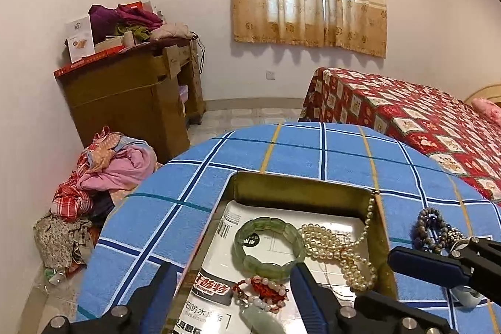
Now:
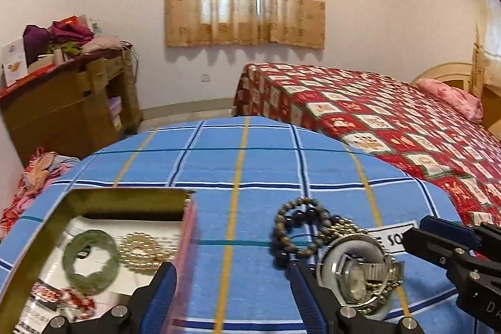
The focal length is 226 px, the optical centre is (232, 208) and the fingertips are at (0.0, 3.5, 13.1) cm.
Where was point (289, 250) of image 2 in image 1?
[430, 247]
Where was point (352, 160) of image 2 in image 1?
[449, 180]
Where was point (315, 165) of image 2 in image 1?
[426, 181]
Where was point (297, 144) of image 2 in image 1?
[409, 160]
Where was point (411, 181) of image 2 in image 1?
[488, 203]
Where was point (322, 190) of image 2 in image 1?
[434, 203]
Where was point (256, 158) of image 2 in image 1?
[384, 168]
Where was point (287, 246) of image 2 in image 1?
[429, 244]
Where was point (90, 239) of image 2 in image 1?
[257, 227]
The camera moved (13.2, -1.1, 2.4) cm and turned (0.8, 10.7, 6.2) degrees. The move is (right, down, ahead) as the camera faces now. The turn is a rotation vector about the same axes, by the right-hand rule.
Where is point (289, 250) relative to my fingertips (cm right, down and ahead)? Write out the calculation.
Same point in image 1: (430, 247)
Lens distortion: too large to triangulate
Depth by eye ≈ 17.9 cm
Right of the camera ≈ 4.7 cm
Down from the camera ≈ 3.4 cm
Offset = (right, down, depth) - fingertips = (4.7, 3.4, 17.9) - (0.0, 3.5, 13.1) = (4.7, -0.1, 4.8) cm
Would closing now pinch that exact spot? no
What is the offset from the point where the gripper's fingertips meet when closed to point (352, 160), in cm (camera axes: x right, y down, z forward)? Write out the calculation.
Same point in image 1: (449, 180)
Lens distortion: too large to triangulate
Depth by eye ≈ 27.4 cm
Right of the camera ≈ 16.4 cm
Down from the camera ≈ -6.5 cm
Offset = (right, down, depth) - fingertips = (16.4, -6.5, 27.4) - (0.0, 3.5, 13.1) = (16.4, -10.0, 14.3) cm
Would closing now pinch that exact spot? no
